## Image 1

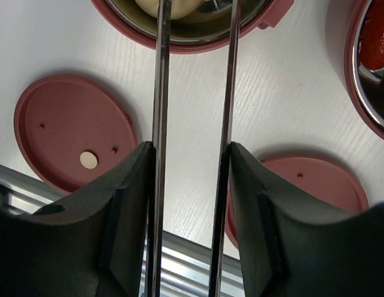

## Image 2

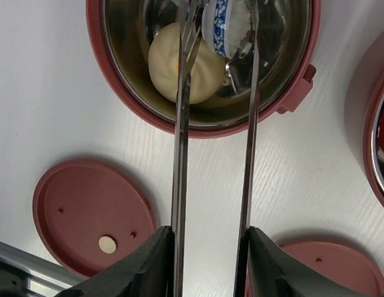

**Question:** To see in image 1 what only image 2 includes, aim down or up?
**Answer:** up

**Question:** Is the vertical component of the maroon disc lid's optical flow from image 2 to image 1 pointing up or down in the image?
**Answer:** up

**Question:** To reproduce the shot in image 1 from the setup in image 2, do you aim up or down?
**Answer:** down

